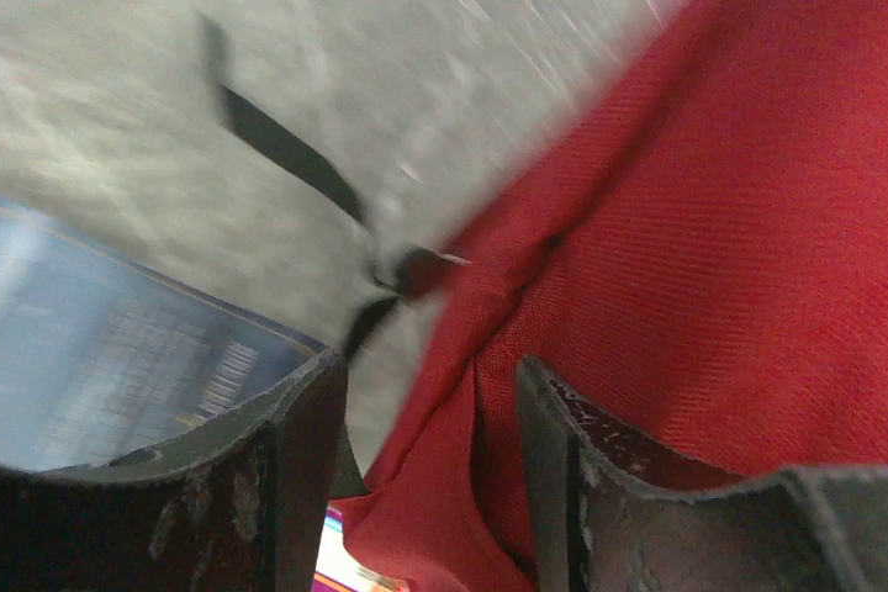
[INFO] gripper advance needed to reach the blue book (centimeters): 7
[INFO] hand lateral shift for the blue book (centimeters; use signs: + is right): -19
